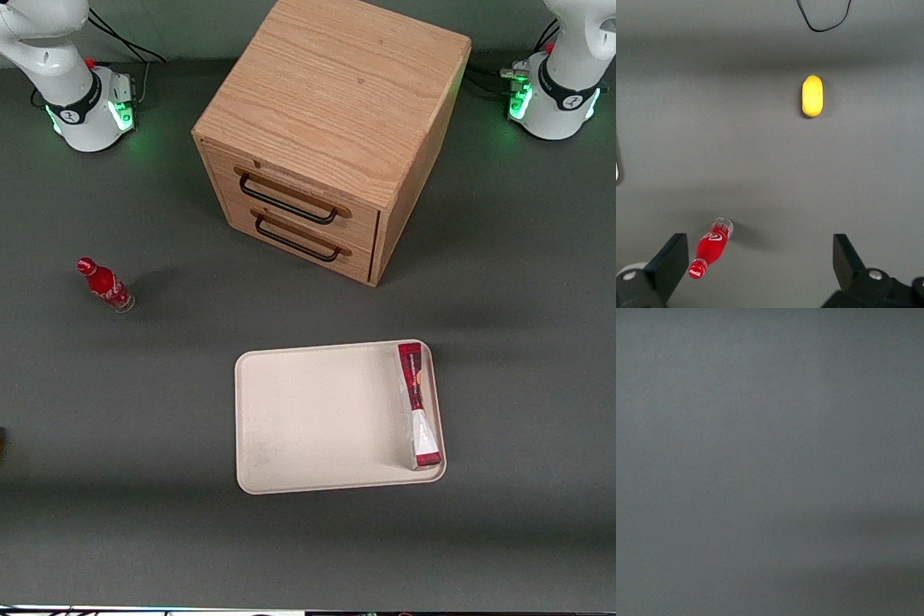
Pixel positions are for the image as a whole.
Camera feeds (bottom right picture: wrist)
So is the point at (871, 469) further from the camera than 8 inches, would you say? yes
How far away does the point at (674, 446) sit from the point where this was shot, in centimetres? 51.3 centimetres
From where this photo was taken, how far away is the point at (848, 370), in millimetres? 496 millimetres
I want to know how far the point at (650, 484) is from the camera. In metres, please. 0.517 metres
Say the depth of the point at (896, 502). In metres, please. 0.504 metres
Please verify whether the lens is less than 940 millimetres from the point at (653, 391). yes
